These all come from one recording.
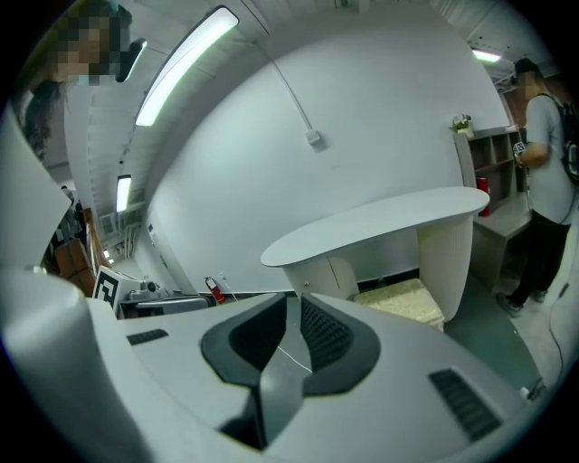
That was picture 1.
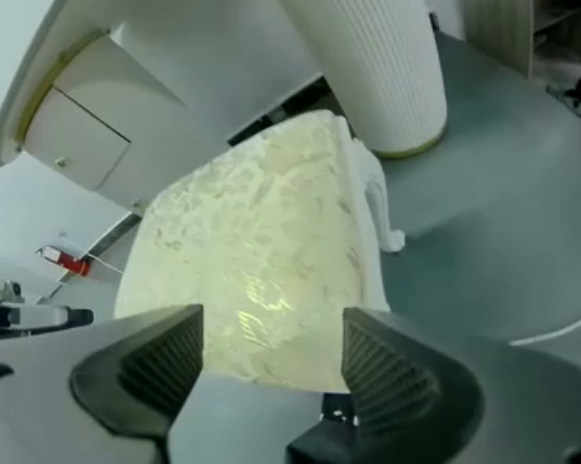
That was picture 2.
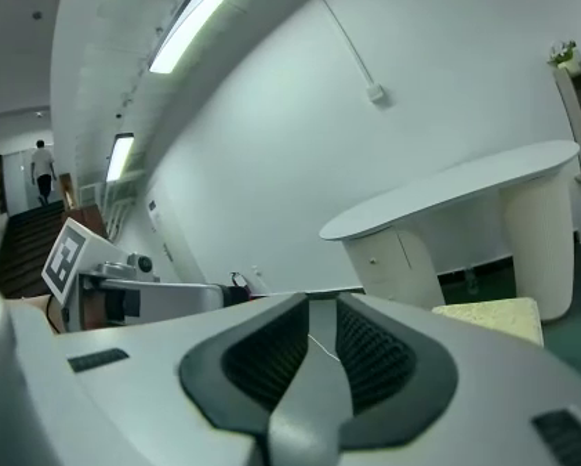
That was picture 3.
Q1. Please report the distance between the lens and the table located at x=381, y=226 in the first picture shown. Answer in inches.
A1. Around 19.6in.

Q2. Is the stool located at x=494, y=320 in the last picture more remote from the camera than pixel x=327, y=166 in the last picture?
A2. Nope.

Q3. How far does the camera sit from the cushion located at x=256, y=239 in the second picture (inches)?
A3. Around 7.8in.

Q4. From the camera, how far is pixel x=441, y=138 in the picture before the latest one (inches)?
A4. Around 22.9in.

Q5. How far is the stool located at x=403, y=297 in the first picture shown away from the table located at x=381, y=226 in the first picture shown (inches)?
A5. Around 12.6in.

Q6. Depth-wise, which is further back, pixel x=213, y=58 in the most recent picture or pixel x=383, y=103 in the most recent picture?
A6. Pixel x=213, y=58 in the most recent picture.

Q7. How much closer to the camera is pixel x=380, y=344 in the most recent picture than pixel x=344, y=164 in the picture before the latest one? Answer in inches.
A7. 4.8in.

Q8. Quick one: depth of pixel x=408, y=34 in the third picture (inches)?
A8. Around 28.5in.

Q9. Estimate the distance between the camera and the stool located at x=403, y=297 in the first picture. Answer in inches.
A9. Around 17.2in.

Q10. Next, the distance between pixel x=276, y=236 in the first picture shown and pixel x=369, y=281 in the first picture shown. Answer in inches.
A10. Around 36.7in.

